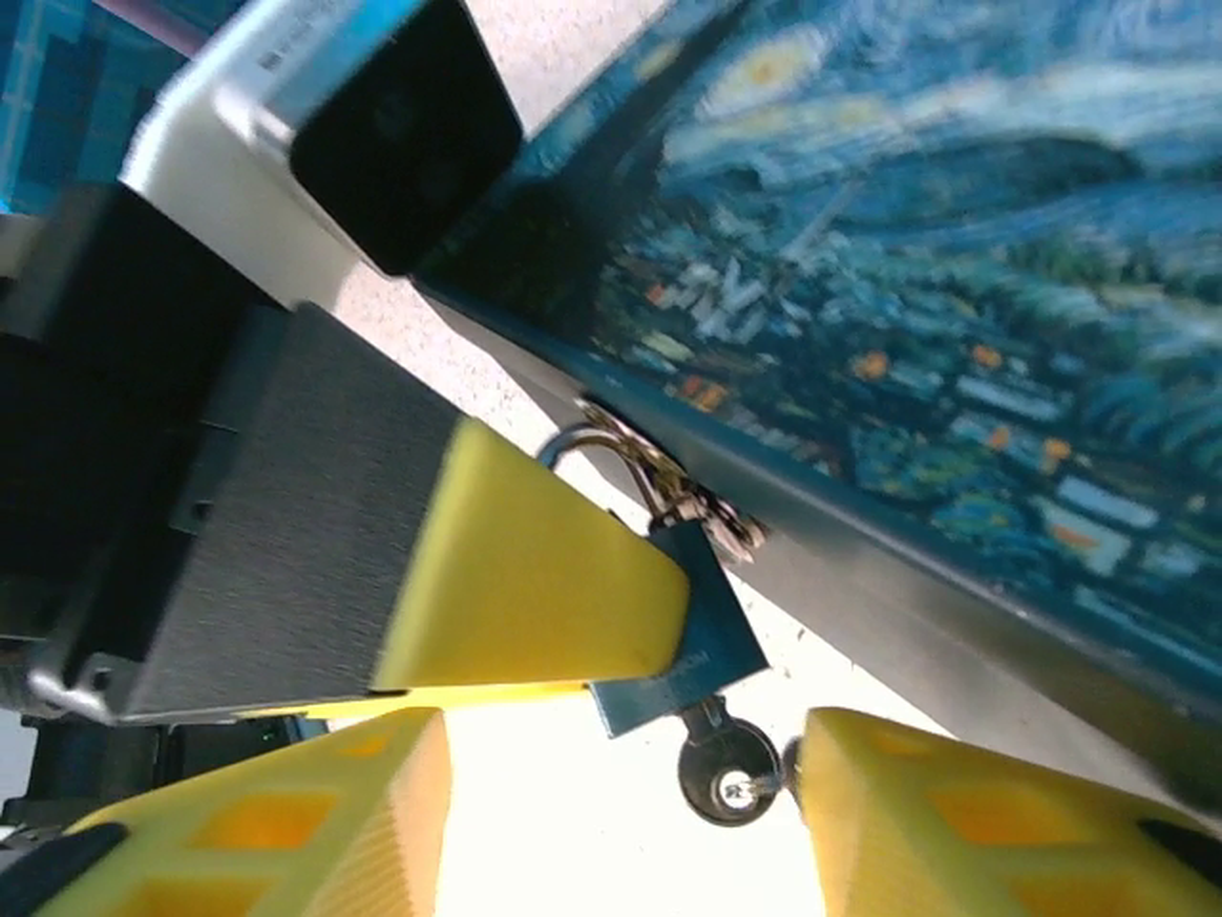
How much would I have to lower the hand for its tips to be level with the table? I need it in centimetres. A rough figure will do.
about 11 centimeters
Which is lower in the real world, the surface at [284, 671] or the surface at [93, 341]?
the surface at [284, 671]
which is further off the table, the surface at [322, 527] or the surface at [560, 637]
the surface at [322, 527]
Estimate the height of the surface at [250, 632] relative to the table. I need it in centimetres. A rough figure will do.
about 15 centimeters
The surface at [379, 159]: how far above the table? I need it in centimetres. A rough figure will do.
about 14 centimeters
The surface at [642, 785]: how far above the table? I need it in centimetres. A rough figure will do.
about 0 centimeters
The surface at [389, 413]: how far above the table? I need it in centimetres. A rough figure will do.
about 14 centimeters
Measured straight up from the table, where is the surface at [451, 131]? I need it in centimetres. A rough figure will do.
about 13 centimeters
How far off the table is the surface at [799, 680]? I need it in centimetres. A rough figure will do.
about 0 centimeters
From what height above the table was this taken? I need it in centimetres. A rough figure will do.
about 18 centimeters
